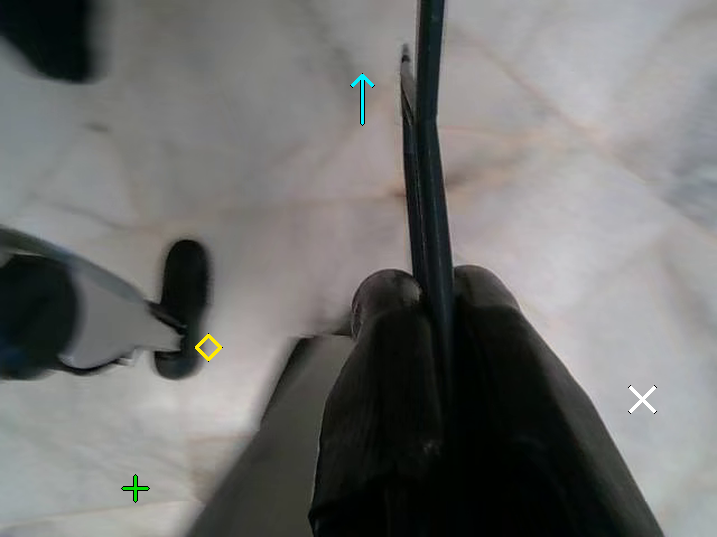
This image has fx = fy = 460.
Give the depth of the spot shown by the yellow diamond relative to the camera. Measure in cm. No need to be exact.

64

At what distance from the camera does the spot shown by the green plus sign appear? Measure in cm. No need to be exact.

65

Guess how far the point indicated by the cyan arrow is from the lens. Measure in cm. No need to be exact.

63

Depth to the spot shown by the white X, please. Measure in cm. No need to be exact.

62

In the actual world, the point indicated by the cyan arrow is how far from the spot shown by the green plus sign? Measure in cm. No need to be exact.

68

